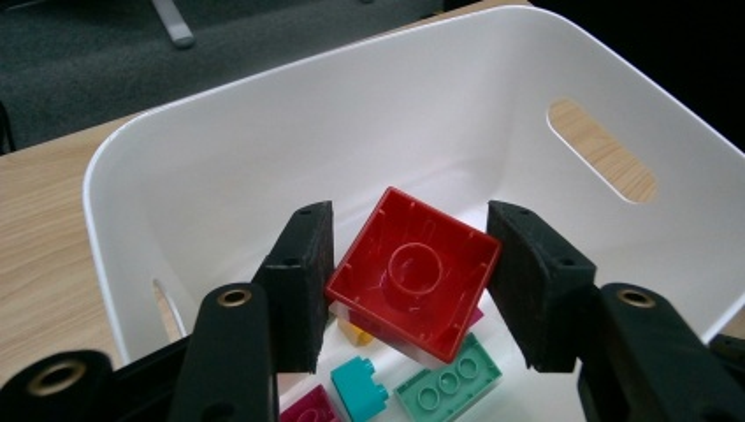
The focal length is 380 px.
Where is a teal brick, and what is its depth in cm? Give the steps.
Position in the image: (357, 387)
Edges: (342, 398), (375, 382)
Span in pixels = sqrt((375 - 342)^2 + (398 - 382)^2) = 37 px
Real span ≈ 2.0 cm
Distance from the camera = focal length * real span / span in pixels = 380 * 2.0 / 37 = 20.5 cm
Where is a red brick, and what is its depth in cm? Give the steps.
Position in the image: (413, 282)
Edges: (381, 338), (449, 217)
Span in pixels = sqrt((449 - 381)^2 + (338 - 217)^2) = 139 px
Real span ≈ 3.4 cm
Distance from the camera = focal length * real span / span in pixels = 380 * 3.4 / 139 = 9.3 cm
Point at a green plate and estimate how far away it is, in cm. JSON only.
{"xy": [450, 384], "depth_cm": 23.5}
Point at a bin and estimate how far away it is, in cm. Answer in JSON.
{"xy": [264, 97], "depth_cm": 17.9}
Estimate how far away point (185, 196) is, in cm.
19.2
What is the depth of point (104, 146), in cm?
14.2
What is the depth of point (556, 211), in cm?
28.0
